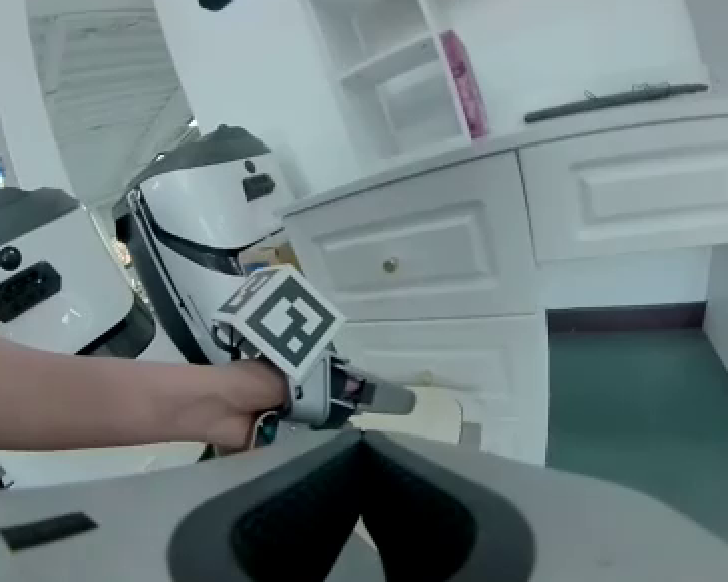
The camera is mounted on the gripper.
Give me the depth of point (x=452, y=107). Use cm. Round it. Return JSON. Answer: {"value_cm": 83}
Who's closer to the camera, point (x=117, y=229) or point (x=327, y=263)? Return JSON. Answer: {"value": "point (x=327, y=263)"}
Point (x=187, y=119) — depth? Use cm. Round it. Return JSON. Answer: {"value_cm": 384}
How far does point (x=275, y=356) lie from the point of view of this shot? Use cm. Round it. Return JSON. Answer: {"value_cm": 21}
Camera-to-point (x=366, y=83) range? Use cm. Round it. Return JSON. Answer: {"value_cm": 78}
